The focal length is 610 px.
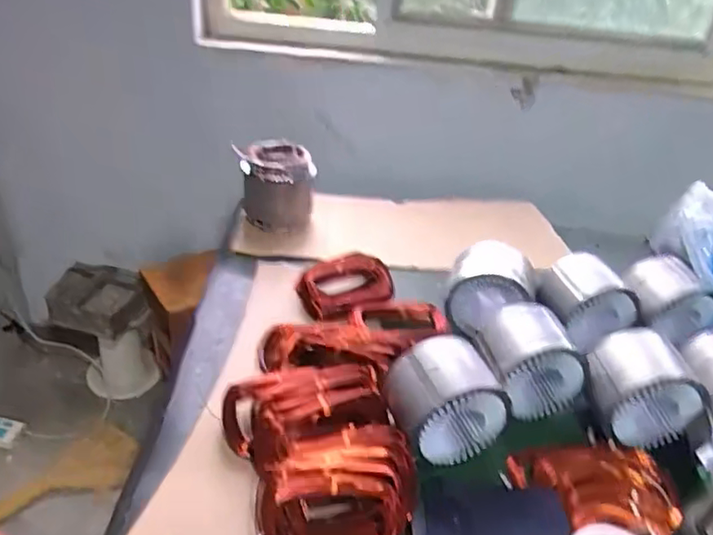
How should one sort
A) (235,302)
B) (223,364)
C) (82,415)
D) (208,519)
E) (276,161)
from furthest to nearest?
(82,415) → (276,161) → (235,302) → (223,364) → (208,519)

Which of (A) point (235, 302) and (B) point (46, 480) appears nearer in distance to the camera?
(A) point (235, 302)

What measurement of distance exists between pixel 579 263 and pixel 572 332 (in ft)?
0.409

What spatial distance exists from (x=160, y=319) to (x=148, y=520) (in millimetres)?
1112

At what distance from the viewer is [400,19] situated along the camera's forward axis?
1511mm

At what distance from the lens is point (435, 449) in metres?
0.846

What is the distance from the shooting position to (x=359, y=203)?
4.907 feet

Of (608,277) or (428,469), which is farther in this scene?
(608,277)

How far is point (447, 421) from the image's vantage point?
0.824 metres

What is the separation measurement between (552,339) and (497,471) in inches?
8.27

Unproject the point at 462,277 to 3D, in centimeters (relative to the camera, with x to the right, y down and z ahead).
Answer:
(19.1, 1.8, 110.3)

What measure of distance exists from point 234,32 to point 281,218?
0.552 meters

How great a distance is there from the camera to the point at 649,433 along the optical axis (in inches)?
37.36

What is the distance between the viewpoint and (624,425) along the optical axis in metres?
0.937

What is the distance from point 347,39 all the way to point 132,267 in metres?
0.895

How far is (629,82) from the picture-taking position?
1.684 m

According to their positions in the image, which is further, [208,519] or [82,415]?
[82,415]

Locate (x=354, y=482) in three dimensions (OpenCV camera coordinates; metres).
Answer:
(-0.003, 0.269, 0.767)

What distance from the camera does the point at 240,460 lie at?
34.52 inches

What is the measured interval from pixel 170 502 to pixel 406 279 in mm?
684

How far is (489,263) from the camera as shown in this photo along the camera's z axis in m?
1.102

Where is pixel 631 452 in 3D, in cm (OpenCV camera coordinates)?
(41.0, 27.5, 91.3)

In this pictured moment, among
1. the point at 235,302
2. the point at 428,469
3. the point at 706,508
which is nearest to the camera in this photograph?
the point at 706,508
